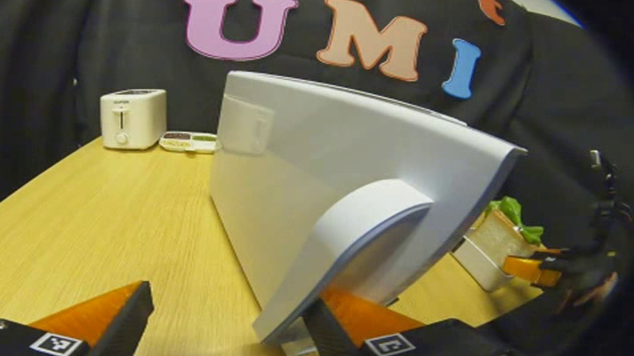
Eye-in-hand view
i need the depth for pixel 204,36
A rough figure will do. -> Around 65 cm.
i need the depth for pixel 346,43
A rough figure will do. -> Around 77 cm.
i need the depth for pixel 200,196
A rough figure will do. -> Around 43 cm.
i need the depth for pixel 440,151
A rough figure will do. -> Around 11 cm.
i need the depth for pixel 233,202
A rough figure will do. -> Around 32 cm.
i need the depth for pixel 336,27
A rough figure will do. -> Around 74 cm.
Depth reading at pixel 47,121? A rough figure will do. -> 50 cm, roughly.
